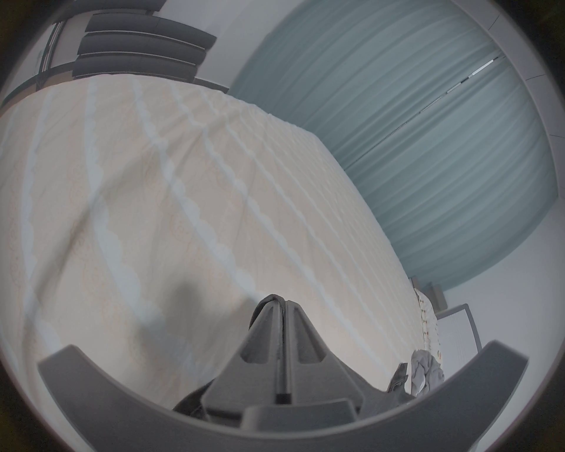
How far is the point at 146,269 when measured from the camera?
0.085 meters

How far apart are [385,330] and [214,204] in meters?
0.454

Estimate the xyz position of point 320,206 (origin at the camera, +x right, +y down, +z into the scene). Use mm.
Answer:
(89, -46, 349)

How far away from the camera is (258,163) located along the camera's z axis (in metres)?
0.257

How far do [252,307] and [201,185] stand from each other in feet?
0.449

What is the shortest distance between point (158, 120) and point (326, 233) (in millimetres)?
341

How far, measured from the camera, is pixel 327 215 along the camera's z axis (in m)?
0.352

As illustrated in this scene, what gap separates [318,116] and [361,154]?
1.636ft

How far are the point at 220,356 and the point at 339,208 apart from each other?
0.453 metres

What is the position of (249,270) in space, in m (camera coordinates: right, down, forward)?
(-0.032, 0.045, 0.147)

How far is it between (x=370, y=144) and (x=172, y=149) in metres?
1.347

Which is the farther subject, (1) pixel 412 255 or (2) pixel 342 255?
(1) pixel 412 255

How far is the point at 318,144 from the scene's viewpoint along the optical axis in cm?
84.1

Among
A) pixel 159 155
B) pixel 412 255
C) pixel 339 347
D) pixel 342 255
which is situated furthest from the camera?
pixel 412 255

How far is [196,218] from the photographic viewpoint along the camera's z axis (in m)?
0.134

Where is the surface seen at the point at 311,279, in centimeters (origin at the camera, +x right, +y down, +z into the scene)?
(4.0, 7.4, 20.2)

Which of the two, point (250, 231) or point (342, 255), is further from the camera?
point (342, 255)

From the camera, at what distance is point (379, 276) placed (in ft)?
1.406

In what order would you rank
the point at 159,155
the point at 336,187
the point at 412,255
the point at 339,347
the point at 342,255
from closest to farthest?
1. the point at 159,155
2. the point at 339,347
3. the point at 342,255
4. the point at 336,187
5. the point at 412,255

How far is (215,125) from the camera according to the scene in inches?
8.90

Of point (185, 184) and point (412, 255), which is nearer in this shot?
point (185, 184)

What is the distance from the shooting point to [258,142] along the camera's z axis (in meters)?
0.303

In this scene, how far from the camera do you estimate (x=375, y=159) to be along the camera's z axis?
1.057 m
